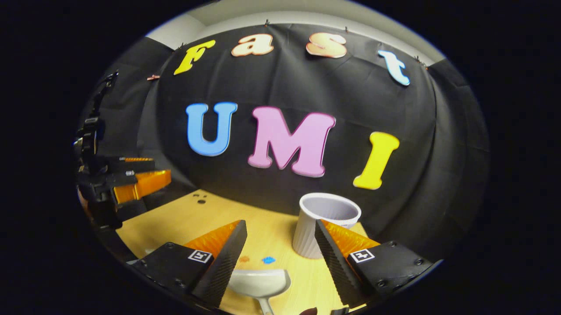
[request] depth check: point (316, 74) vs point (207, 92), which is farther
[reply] point (207, 92)
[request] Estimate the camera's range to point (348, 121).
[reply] 40.4 cm
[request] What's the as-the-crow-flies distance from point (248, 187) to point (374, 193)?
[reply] 50.7 cm
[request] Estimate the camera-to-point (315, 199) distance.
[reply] 42.1 cm
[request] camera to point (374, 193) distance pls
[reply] 44.8 cm
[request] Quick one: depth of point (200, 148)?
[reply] 52.7 cm
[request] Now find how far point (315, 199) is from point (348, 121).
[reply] 30.4 cm
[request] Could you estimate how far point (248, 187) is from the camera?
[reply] 54.8 cm
